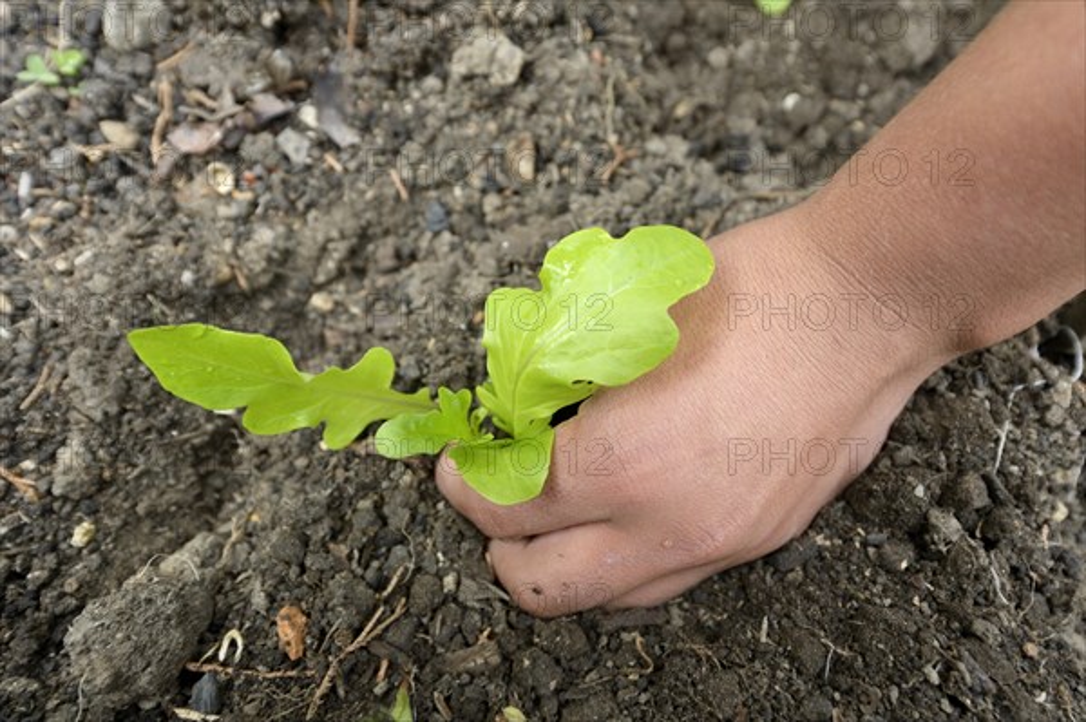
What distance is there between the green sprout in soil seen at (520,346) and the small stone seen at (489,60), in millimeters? 112
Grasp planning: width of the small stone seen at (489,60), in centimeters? 2.0
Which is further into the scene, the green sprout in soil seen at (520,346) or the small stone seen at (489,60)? small stone
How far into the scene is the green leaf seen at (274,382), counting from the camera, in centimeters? 25.9
